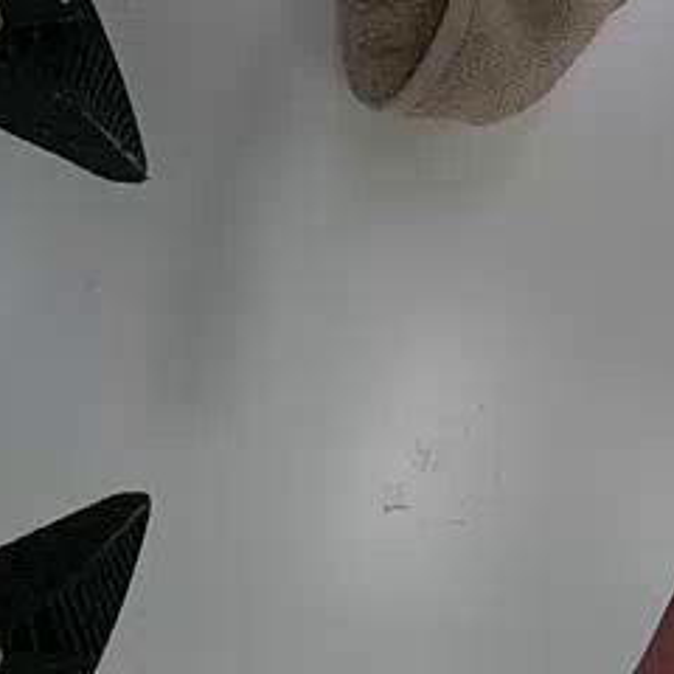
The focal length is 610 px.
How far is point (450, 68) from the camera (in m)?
0.22
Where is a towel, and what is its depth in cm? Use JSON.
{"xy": [453, 60], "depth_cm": 21.9}
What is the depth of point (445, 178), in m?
0.29
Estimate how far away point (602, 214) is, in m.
0.35
